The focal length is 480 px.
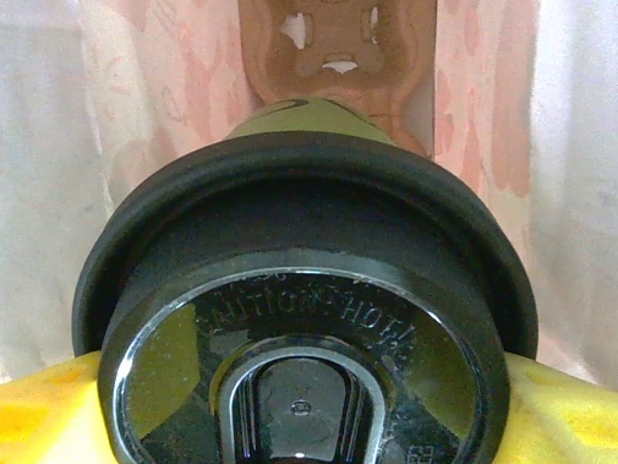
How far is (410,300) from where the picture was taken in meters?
0.071

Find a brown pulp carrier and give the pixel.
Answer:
(335,18)

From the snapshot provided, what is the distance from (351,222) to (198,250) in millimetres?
23

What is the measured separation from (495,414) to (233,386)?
1.69 inches

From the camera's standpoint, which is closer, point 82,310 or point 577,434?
point 577,434

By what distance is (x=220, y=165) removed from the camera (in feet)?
0.249

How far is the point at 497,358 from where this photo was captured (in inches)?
3.00

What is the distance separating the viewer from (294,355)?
0.076 metres

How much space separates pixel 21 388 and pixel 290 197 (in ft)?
0.173

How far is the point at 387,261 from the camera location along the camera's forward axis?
0.068m

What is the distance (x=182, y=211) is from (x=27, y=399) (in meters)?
0.037

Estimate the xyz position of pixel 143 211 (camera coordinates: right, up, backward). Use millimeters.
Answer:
(-28, 3, -79)

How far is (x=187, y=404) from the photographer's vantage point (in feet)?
0.264

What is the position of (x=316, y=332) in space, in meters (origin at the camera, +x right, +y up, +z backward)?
(0.001, -0.015, -0.075)

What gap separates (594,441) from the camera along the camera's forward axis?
6.7 centimetres

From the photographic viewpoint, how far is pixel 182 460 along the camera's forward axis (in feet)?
0.280
